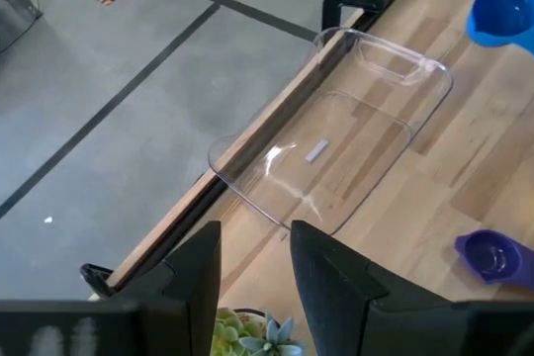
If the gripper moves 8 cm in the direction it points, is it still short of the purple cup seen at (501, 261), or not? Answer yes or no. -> Yes.
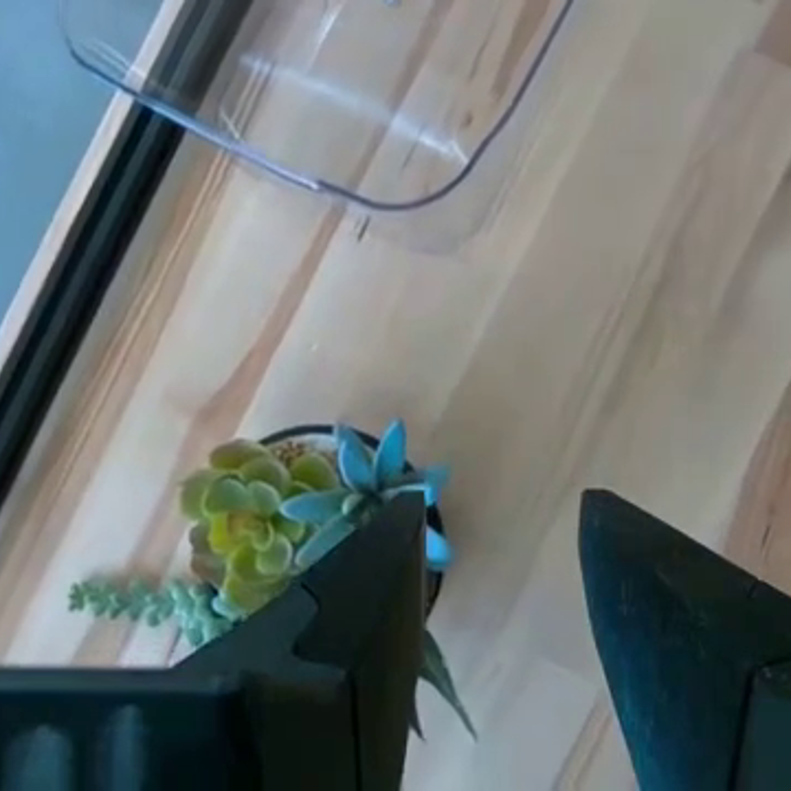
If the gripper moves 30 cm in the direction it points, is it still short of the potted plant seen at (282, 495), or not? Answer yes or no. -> No.
